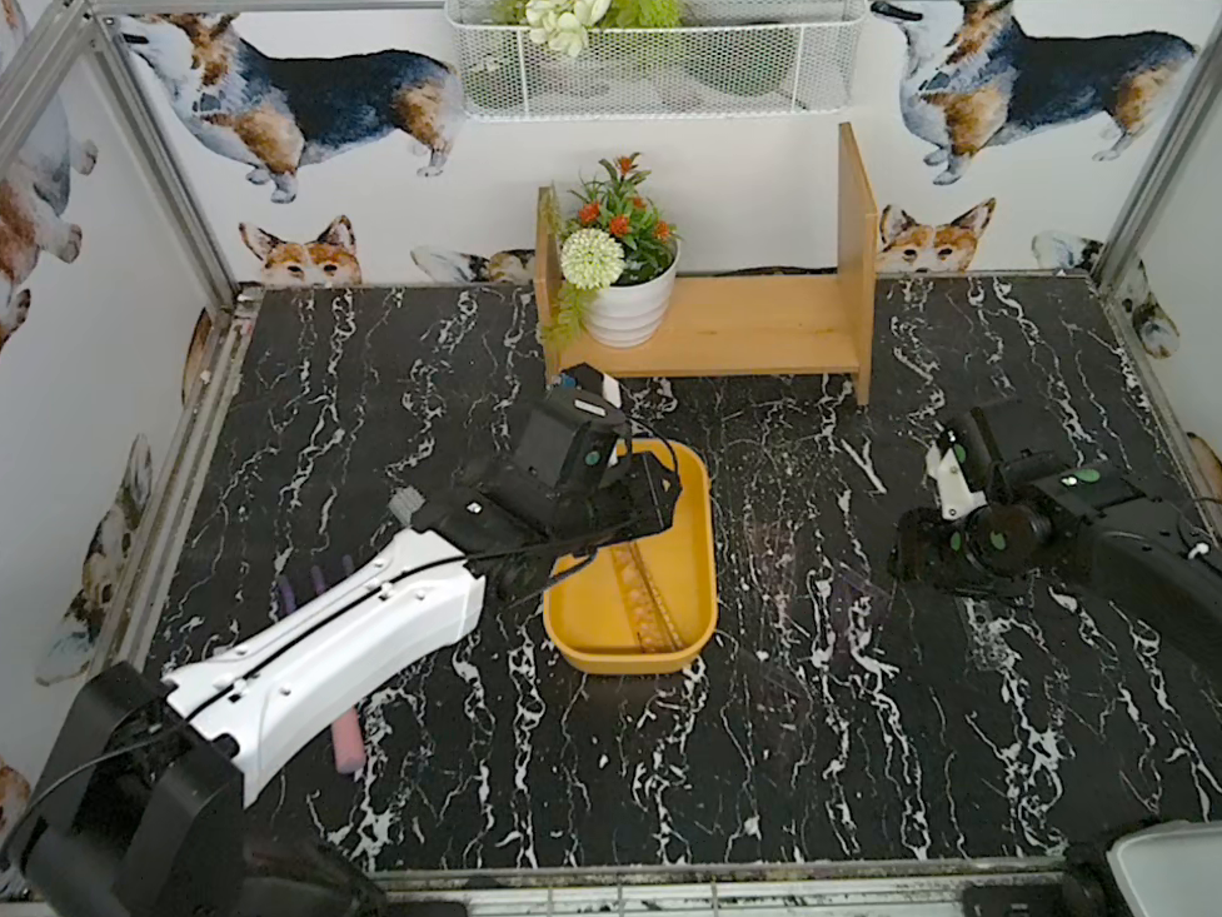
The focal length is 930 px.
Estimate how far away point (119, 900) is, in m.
0.42
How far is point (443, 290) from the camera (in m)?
1.25
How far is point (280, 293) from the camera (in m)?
1.26
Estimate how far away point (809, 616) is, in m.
0.95
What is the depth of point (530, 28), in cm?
84.4
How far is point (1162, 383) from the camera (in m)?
1.19
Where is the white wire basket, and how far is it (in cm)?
(539, 36), 84.8 cm
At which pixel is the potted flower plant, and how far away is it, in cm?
(617, 254), 95.4 cm
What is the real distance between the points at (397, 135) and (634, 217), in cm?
32.4
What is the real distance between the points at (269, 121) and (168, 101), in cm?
10.9
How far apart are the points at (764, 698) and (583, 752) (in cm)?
17.7
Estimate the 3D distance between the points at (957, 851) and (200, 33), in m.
1.09
